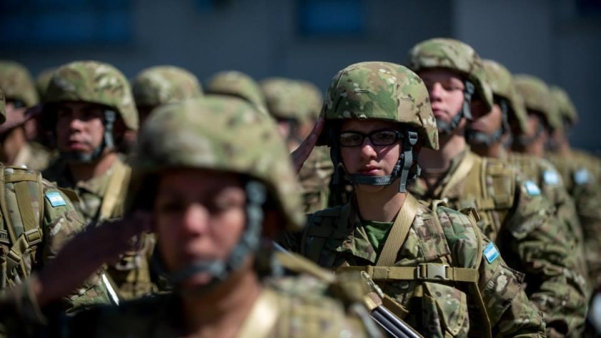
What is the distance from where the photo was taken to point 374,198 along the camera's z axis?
39.8 feet

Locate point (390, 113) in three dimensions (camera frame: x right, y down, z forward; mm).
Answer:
(449, -278, 12070)

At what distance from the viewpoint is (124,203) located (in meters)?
8.18

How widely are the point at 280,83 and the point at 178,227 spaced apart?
73.2 ft

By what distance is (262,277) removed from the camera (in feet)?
26.4

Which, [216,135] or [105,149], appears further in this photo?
[105,149]

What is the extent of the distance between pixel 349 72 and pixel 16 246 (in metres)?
2.07

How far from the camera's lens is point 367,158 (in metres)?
11.9

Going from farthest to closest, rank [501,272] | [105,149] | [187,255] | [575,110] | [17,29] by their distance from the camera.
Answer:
[17,29] > [575,110] > [105,149] > [501,272] > [187,255]

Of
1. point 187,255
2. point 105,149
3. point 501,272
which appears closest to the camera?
point 187,255

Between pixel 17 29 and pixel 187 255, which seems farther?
pixel 17 29

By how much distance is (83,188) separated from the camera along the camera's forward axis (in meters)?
16.8

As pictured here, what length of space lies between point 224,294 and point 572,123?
22606mm

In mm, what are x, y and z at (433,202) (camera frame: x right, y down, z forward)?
(681, 172, 12367)

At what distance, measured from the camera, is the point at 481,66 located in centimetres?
1587

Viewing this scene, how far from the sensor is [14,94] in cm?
2484

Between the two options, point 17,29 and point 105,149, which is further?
point 17,29

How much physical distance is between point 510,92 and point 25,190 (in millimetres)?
7435

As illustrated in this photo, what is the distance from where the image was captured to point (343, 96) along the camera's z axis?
40.4ft

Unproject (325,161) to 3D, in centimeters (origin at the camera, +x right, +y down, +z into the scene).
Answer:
(18, -5, 1678)

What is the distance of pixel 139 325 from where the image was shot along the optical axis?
7895mm

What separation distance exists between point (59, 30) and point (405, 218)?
29.8 m

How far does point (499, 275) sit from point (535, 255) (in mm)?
2582
